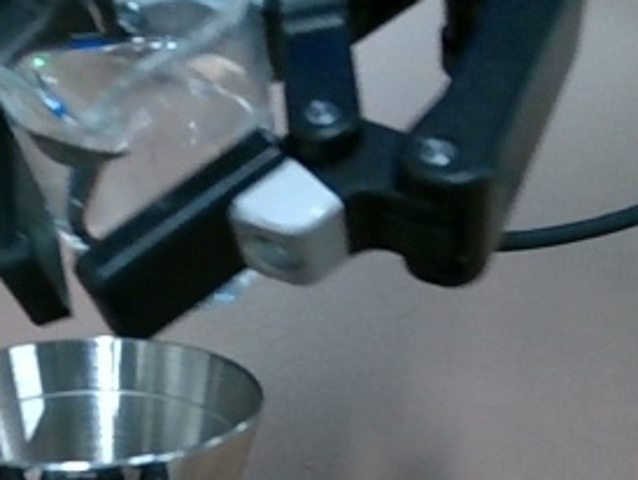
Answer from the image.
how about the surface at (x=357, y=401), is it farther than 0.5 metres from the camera No.
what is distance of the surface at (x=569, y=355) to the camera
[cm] Maybe 41.6 centimetres.
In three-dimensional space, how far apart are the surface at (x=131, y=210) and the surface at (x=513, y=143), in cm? Just about 6.2 centimetres.
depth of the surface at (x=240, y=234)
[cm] Looks like 15.4 centimetres.
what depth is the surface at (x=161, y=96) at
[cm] 14.9 centimetres.
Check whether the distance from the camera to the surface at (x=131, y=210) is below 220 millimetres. Yes.
